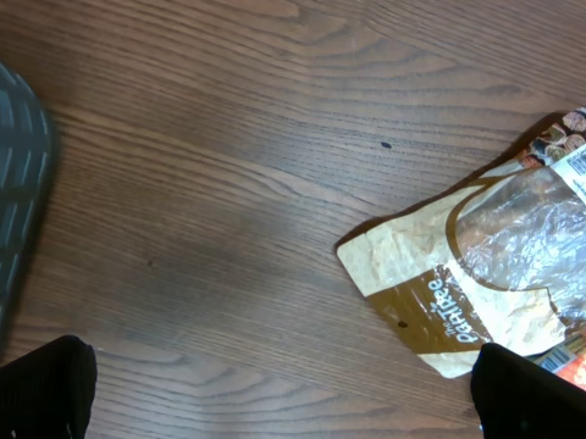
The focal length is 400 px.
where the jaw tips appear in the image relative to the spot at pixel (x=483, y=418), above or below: above
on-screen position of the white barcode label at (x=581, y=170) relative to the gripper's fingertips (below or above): above
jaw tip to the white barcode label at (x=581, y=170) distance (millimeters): 293
